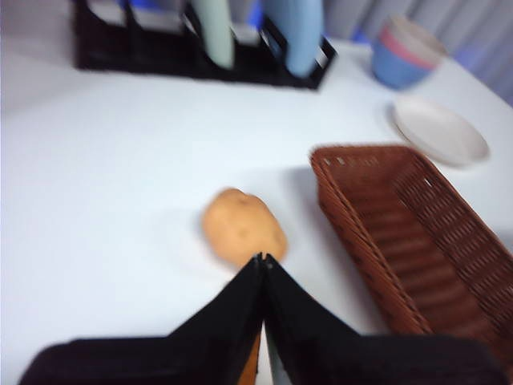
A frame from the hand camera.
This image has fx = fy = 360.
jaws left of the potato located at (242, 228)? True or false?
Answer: False
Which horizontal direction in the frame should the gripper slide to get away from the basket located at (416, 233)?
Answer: Left
